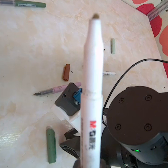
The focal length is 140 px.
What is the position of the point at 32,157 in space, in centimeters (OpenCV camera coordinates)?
(-9.2, 12.2, 25.7)

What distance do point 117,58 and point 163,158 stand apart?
41.2 centimetres

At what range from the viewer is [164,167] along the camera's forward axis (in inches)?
6.31

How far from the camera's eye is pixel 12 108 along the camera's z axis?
0.263m

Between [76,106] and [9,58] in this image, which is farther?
[9,58]

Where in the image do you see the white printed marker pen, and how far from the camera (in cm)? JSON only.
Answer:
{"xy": [92, 92], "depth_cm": 6.3}

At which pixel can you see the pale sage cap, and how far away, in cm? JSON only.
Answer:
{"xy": [113, 46], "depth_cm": 50.1}

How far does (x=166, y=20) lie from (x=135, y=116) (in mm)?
872

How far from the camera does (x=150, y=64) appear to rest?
653mm

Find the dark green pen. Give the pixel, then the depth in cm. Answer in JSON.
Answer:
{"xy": [20, 2], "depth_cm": 32.8}

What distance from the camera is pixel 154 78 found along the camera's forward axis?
0.636 metres

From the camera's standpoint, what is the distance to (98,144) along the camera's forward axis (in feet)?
0.236

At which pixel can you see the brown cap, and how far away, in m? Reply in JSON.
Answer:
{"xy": [66, 72], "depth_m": 0.347}

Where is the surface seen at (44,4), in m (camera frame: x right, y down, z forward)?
(-0.101, -0.191, 0.370)

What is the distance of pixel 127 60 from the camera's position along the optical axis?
54.4 centimetres

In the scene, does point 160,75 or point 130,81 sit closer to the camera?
point 130,81

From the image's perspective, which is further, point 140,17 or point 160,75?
point 140,17

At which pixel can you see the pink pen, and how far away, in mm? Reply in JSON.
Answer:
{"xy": [56, 89], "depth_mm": 315}

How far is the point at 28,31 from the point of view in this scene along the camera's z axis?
33.0 cm

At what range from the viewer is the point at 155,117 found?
119 millimetres

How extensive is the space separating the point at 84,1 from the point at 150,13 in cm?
55.3

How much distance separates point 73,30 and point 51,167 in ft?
1.073
